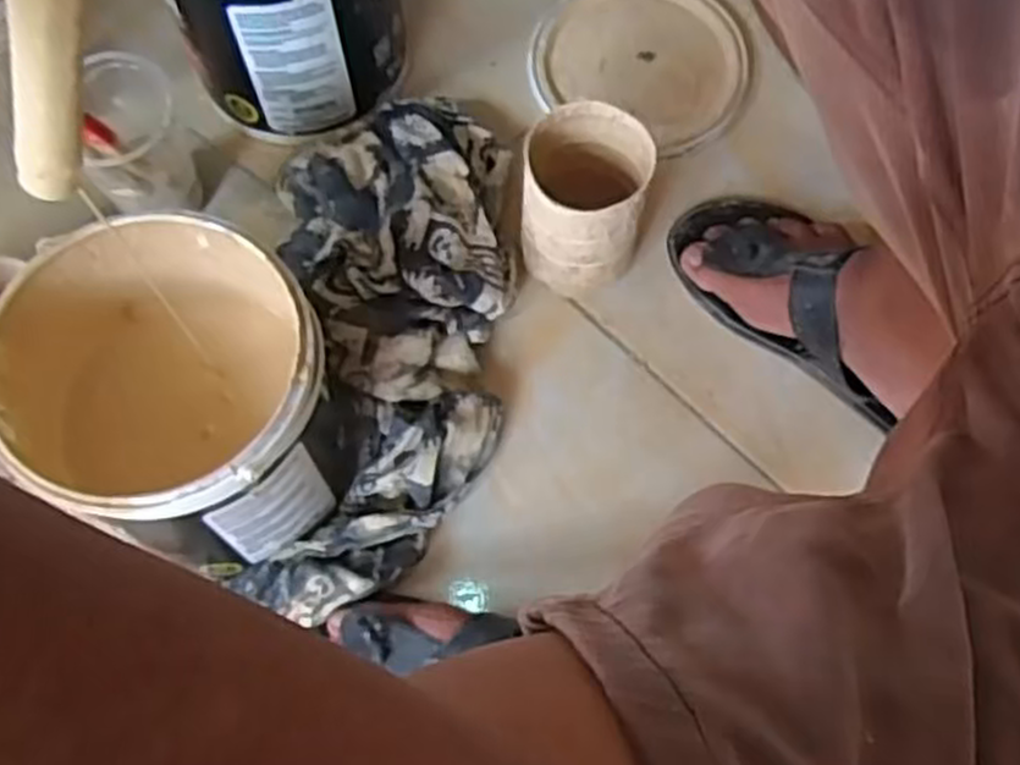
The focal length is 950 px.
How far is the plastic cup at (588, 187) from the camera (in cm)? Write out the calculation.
Endpoints: (583, 100), (583, 296)
Physical size ≈ 14.1 cm
Apparent size = 296 − 100 = 196 px
Distance from the camera = focal length × physical size / apparent size = 950 × 14.1 / 196 = 68.3 cm
